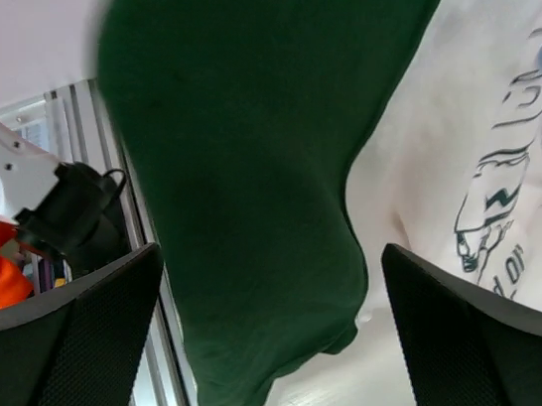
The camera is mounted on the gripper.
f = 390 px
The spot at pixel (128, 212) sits 0.49 m from the camera.
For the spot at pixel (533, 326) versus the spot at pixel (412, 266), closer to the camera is the spot at pixel (533, 326).
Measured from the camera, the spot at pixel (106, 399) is 0.11 m away.
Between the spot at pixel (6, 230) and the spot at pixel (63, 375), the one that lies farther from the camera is the spot at pixel (6, 230).
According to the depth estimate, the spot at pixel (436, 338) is 0.10 m from the camera.
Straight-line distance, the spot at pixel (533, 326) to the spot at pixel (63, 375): 0.10 m.
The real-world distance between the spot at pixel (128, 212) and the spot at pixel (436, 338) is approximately 0.44 m.
